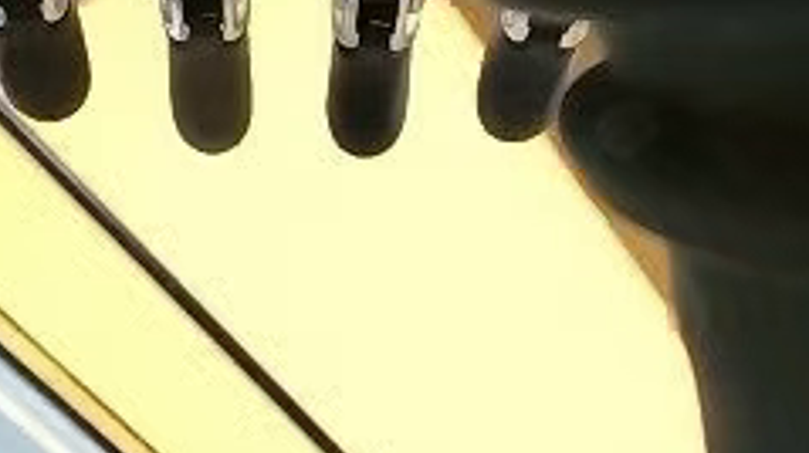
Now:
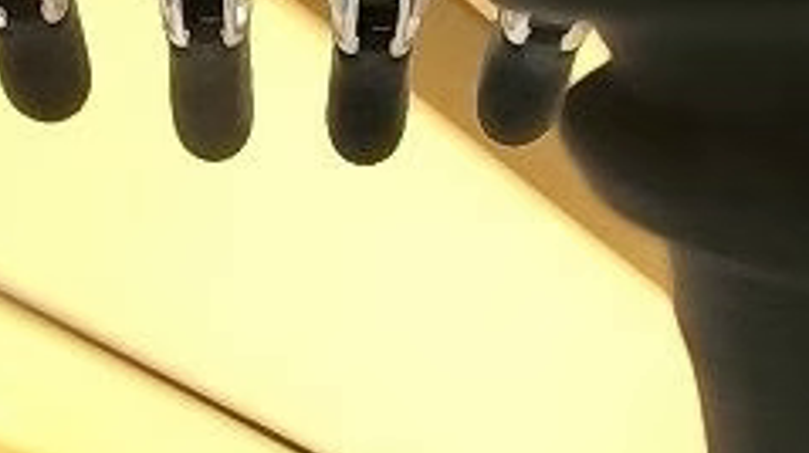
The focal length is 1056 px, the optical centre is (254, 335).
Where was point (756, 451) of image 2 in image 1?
on the gripper
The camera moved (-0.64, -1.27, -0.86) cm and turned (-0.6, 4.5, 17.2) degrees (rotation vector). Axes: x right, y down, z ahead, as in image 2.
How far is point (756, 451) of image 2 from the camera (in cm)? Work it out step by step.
Same point in image 1: it moves with the camera, so can't triangulate
Estimated depth ≈ 7.3 cm
